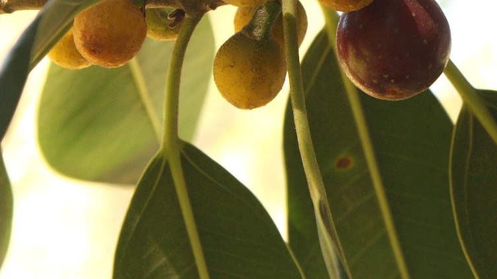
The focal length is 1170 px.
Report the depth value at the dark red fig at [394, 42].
About 19.2 cm

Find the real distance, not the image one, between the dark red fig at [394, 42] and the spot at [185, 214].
About 6.1 cm

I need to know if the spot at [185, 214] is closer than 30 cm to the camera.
Yep

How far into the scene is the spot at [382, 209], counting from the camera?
About 24.7 cm

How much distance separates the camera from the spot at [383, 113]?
About 25.2 cm

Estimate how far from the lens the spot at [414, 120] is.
About 25.1 cm

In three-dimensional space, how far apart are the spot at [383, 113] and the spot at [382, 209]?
About 2.0 cm

